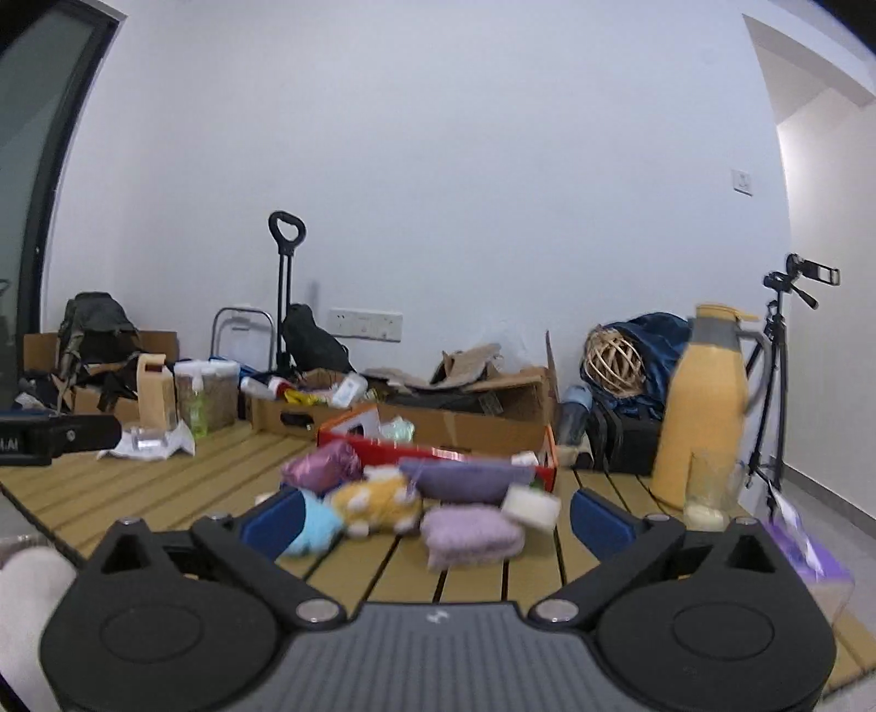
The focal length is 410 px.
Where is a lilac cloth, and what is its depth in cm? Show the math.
Position in the image: (448, 480)
Opposite edges: (411, 480), (530, 482)
Size in the image = √((530 − 411)² + (482 − 480)²) = 119 px
Physical size ≈ 12.5 cm
Distance from the camera = focal length × physical size / size in the image = 410 × 12.5 / 119 = 43.1 cm
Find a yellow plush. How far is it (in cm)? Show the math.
Position in the image: (372, 505)
Opposite edges: (338, 513), (421, 501)
Size in the image = √((421 − 338)² + (513 − 501)²) = 84 px
Physical size ≈ 9.0 cm
Distance from the camera = focal length × physical size / size in the image = 410 × 9.0 / 84 = 43.9 cm
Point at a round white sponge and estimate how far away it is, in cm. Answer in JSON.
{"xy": [534, 507], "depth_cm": 38.0}
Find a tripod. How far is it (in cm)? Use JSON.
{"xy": [780, 337], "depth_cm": 79.6}
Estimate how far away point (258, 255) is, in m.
1.336
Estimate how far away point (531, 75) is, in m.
1.077
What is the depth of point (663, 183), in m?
1.070
